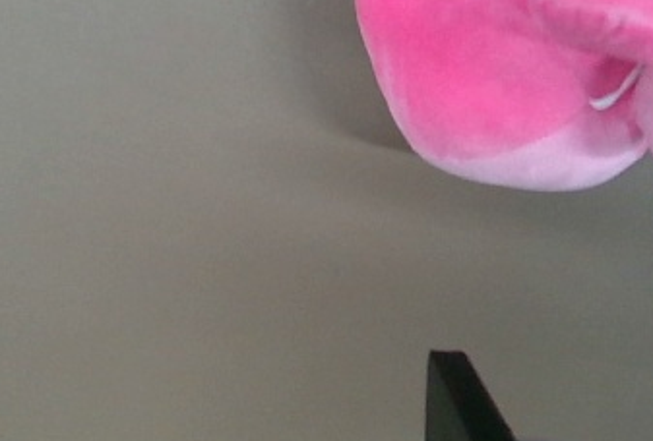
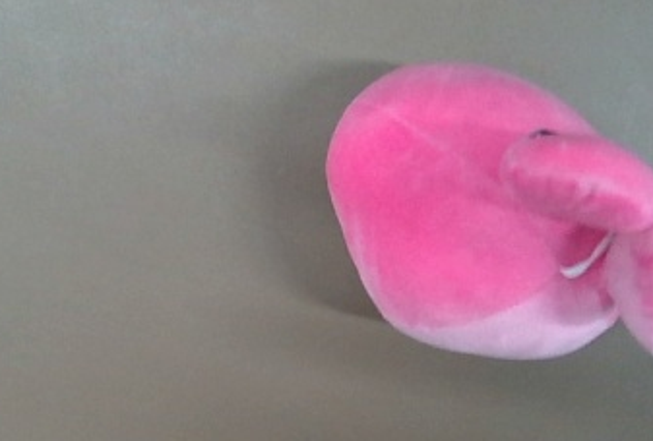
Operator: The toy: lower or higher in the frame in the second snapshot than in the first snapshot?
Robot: lower
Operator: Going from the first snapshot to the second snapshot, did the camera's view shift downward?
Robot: no
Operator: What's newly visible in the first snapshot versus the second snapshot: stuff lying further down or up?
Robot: down
